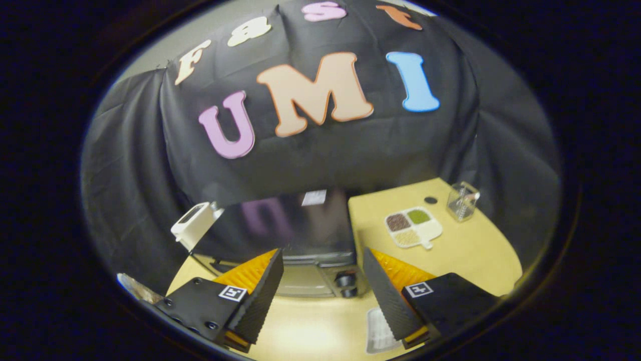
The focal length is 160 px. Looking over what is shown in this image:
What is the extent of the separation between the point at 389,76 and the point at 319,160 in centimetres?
47.8

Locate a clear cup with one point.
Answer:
(463, 200)

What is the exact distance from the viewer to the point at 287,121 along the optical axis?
549mm

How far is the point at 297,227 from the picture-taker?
0.865 feet

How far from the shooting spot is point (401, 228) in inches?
16.69

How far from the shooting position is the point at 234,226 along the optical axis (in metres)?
0.30

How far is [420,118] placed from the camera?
51.0cm

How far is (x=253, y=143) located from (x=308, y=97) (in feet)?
1.00

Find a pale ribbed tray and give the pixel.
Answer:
(378,331)

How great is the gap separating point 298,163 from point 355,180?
0.24 meters

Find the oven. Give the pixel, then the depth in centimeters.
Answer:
(301, 236), 24.1 centimeters

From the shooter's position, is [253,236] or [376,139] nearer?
[253,236]

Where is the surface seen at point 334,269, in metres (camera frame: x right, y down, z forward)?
(0.012, 0.121, 0.186)

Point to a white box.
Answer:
[193, 223]

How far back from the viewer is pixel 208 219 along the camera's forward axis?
52.9cm

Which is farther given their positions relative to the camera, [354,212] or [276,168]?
[276,168]

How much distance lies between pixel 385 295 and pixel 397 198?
559 mm

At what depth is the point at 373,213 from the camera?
0.54 metres

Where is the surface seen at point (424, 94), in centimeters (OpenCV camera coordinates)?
(39.6, -41.9, 45.5)

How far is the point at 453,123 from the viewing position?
0.50 meters

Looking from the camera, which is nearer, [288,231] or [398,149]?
[288,231]
